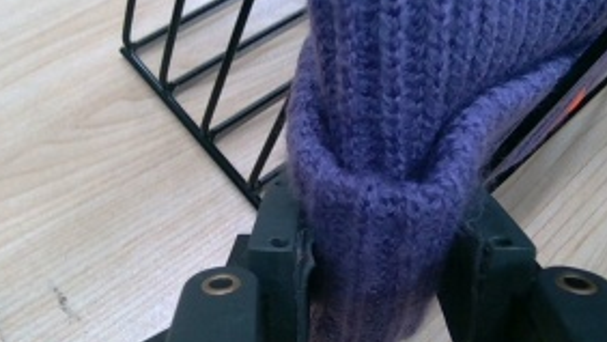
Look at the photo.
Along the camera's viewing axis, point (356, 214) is 2.8 inches out.
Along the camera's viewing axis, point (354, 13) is 2.6 inches out.
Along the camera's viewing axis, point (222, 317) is 2.5 inches out.
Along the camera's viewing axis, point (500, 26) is 2.8 inches out.
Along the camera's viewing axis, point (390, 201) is 2.8 inches out.
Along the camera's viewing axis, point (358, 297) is 3.2 inches out.
